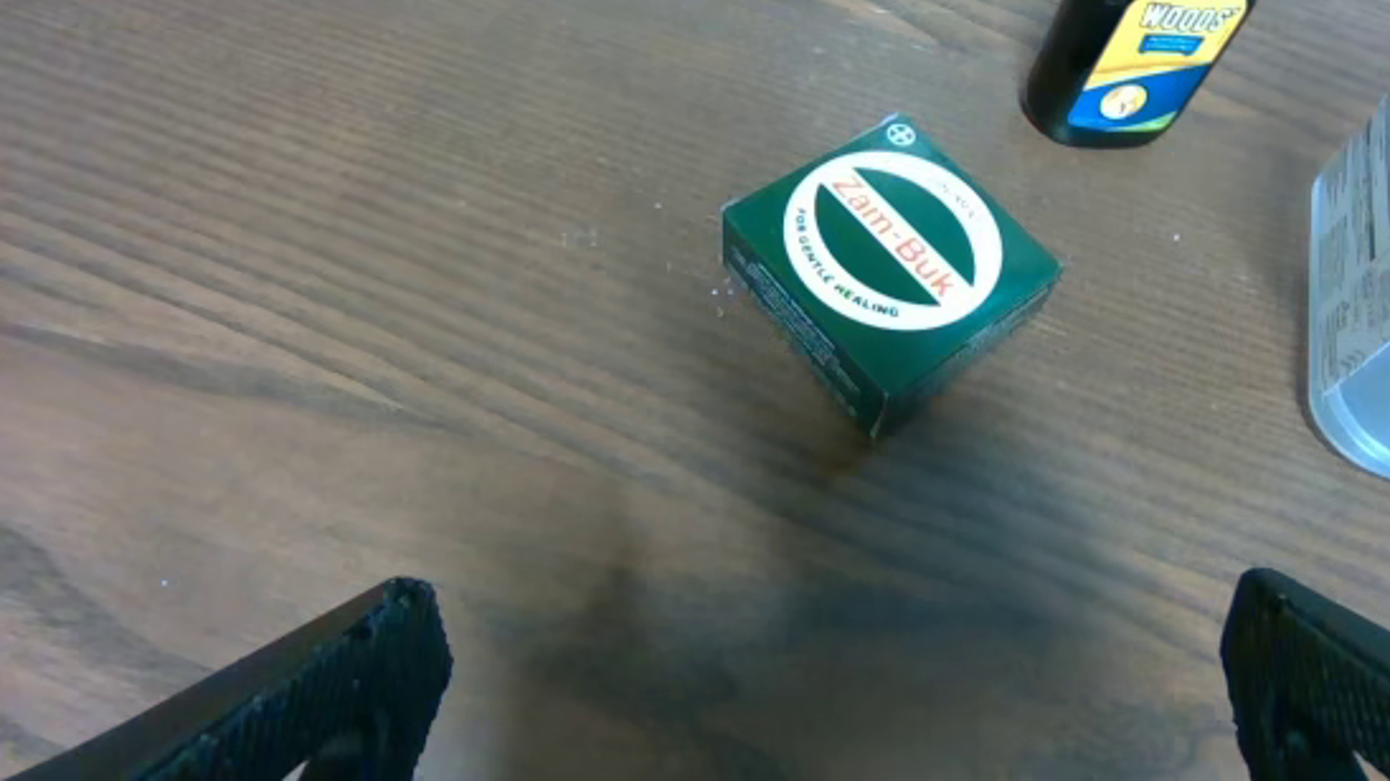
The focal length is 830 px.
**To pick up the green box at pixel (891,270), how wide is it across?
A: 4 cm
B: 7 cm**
B

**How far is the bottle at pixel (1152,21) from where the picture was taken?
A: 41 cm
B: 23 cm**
B

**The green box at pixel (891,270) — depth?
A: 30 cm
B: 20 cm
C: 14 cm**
B

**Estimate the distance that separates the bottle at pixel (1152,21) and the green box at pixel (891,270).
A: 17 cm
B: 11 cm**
B

